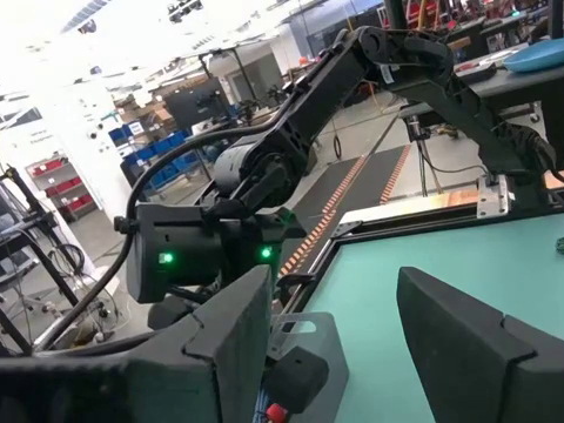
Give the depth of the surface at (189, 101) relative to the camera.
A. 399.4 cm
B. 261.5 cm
A

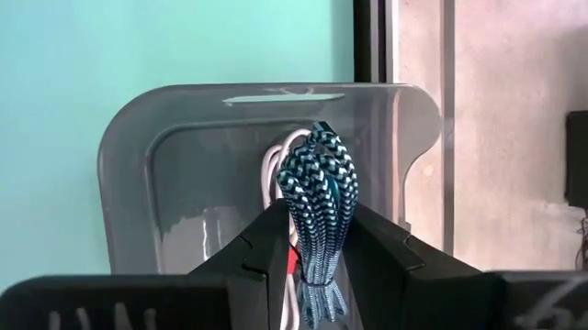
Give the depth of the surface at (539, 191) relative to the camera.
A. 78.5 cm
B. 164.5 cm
B

